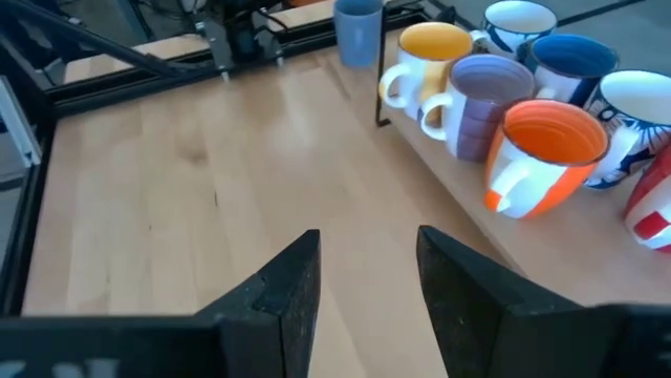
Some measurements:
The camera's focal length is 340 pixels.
Input: How far back from the lens is the spot at pixel (547, 66)? Use a full sentence.
Output: Along the camera's viewing axis, the spot at pixel (547, 66) is 36.2 cm out.
Input: Along the viewing direction, how far away is the spot at pixel (473, 286)? Use a full sentence.
Output: Along the camera's viewing axis, the spot at pixel (473, 286) is 7.1 cm out.
Input: If I'm looking through this camera, how far away is the spot at pixel (396, 104)? Use a full sentence.
Output: In camera coordinates, the spot at pixel (396, 104) has a depth of 43.6 cm.
Input: how far is it the spot at pixel (365, 330) to the spot at pixel (396, 104)
Use a full sentence.
Output: The actual distance between the spot at pixel (365, 330) and the spot at pixel (396, 104) is close to 27.1 cm.
Input: camera to the spot at pixel (159, 102) distance pls
Use a full sentence.
Output: Measured from the camera, the spot at pixel (159, 102) is 60.4 cm away.
Input: Give the depth of the spot at pixel (365, 330) relative to the camera. Use a full sentence.
Output: Seen from the camera, the spot at pixel (365, 330) lies at a depth of 34.8 cm.
Input: Need depth of the spot at pixel (621, 287) from the camera. Use a full sentence.
Output: From where the picture was taken, the spot at pixel (621, 287) is about 31.6 cm away.
